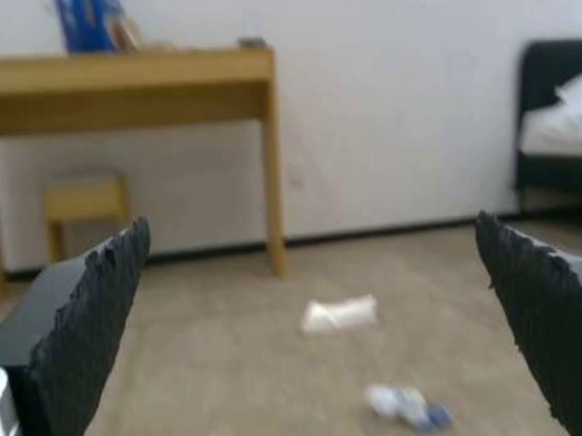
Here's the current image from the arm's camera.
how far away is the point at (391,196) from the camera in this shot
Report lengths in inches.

~94.0 inches

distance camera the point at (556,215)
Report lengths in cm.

~253.4 centimeters

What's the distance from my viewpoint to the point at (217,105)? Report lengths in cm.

~205.0 centimeters

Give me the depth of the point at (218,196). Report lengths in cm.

~224.3 centimeters

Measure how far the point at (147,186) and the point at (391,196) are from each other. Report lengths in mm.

~1387 millimeters

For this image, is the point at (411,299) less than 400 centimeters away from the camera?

yes

